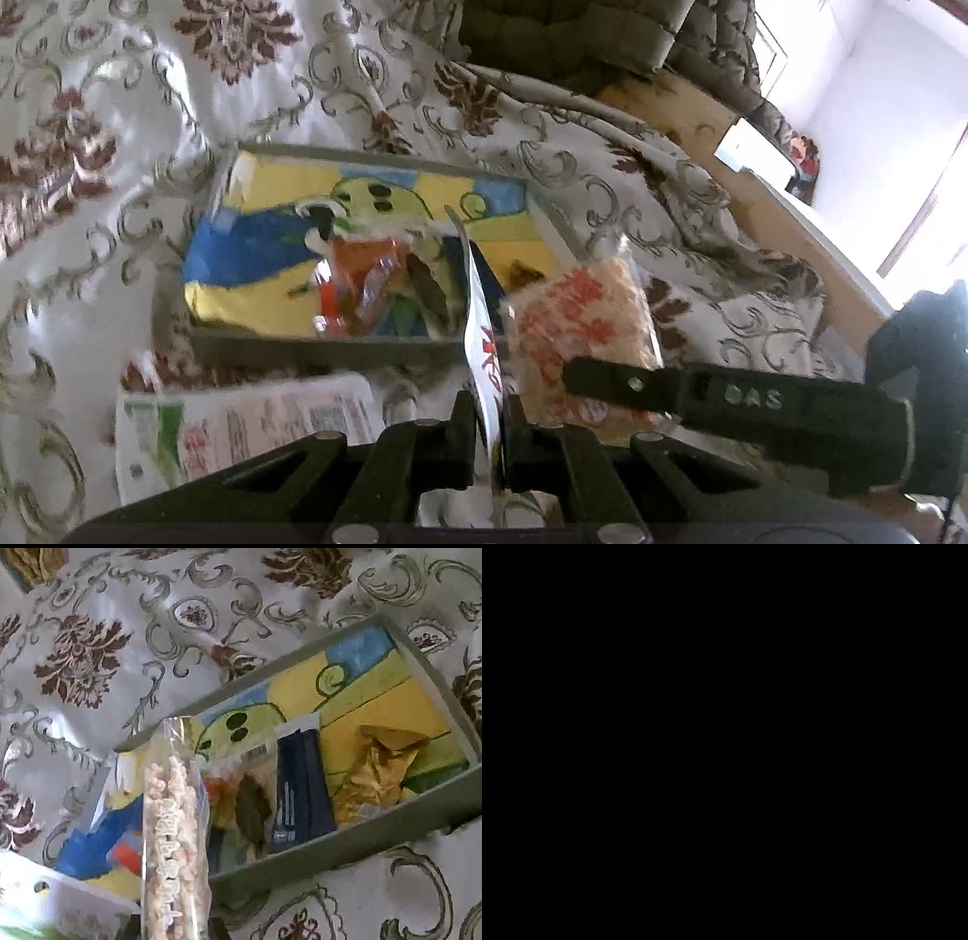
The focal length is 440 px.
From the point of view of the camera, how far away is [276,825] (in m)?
0.292

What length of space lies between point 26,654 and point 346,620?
51.6 centimetres

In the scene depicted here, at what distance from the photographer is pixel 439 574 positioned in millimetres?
362

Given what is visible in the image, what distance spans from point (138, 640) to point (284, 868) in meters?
0.436

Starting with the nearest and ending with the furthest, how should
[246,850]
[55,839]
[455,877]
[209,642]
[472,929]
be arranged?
[472,929] → [455,877] → [246,850] → [55,839] → [209,642]

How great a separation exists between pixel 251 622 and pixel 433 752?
1.031 ft

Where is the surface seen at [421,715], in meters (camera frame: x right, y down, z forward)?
(0.142, -0.027, 0.322)

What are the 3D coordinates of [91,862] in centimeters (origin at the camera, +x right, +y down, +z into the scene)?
(-14.3, 11.2, 39.0)

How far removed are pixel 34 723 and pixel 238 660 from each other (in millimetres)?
313

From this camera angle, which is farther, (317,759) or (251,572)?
(251,572)

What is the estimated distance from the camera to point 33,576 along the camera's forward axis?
96.5 cm

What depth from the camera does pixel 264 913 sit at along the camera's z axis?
0.262 m

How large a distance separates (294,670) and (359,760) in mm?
171

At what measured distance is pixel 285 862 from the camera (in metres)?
0.256

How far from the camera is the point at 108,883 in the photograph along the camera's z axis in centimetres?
36.6

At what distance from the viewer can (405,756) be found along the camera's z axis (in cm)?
28.6

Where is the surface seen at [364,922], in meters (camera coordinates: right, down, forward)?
(0.071, 0.095, 0.221)

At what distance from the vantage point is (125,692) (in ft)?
1.860

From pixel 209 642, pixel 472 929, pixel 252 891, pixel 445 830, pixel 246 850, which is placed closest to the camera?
pixel 472 929

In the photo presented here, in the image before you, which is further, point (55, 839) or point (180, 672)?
point (180, 672)

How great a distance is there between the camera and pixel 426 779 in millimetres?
272

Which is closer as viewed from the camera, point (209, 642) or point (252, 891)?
point (252, 891)
